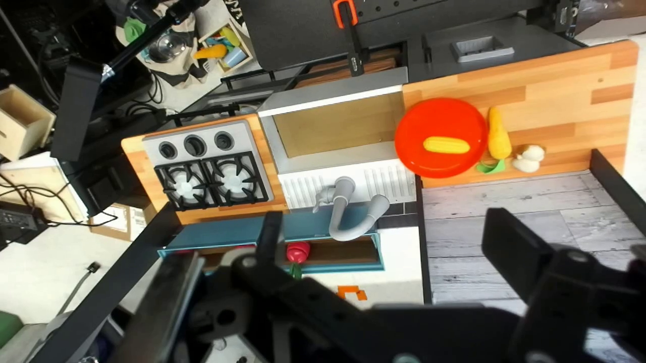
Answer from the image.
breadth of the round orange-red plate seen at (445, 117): 18 cm
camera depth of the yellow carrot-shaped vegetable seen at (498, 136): 74 cm
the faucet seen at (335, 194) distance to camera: 90 cm
